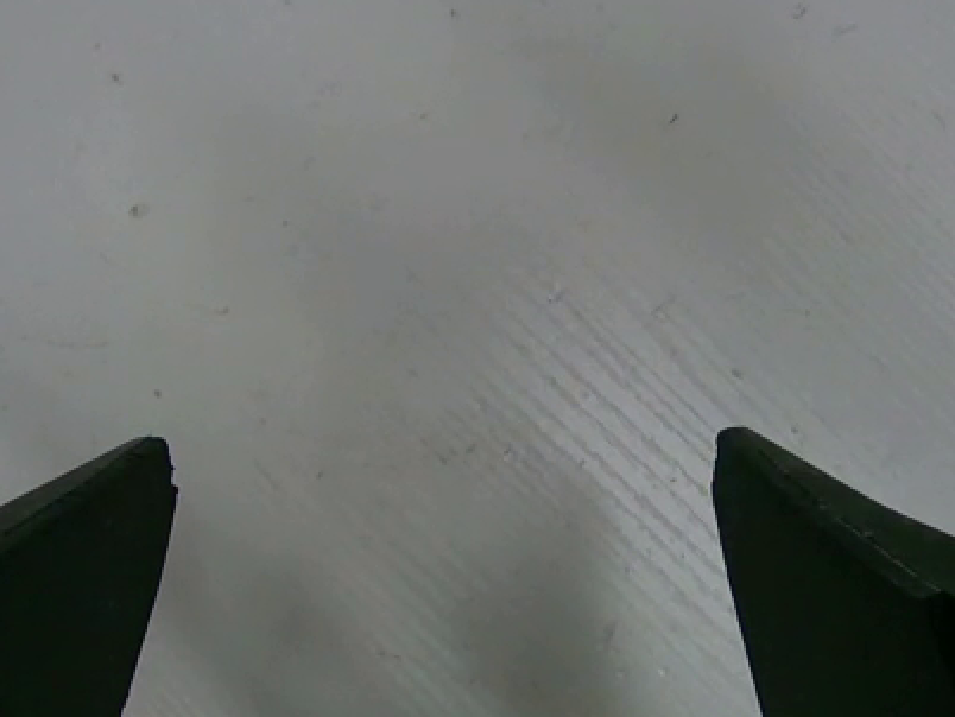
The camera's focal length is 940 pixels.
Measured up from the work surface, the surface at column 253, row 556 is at zero inches.
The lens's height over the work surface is eight inches.
